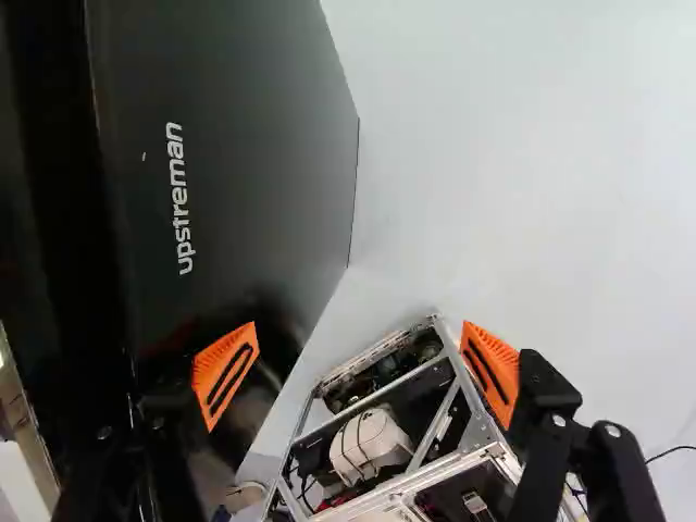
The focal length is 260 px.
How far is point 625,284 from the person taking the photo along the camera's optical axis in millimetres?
816

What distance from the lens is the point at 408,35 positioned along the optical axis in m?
0.706

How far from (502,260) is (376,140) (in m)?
0.549

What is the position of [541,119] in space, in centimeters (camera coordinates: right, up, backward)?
(52.2, 43.9, -72.7)

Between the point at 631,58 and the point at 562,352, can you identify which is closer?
the point at 631,58

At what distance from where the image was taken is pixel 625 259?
79.8 cm

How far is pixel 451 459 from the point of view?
41.9 cm

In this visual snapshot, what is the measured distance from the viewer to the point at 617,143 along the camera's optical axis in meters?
0.722

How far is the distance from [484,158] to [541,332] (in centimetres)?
60.7

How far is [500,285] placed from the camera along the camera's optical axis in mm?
855

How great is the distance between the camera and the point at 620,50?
66.0cm

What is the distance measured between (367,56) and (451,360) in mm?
851

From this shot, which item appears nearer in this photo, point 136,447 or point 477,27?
point 136,447

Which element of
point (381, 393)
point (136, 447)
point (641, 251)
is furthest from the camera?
point (641, 251)

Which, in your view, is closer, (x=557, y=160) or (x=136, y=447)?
(x=136, y=447)

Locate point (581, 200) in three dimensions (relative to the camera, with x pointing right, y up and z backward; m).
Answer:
(0.673, 0.219, -0.770)

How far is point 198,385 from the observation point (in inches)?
4.69

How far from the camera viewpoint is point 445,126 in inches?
29.79

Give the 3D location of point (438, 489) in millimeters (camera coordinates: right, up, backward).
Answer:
(138, -369, -437)

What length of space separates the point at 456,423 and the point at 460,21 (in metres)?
0.986

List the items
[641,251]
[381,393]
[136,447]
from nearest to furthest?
[136,447], [381,393], [641,251]

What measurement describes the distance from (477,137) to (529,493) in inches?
34.42

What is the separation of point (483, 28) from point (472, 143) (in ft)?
0.946
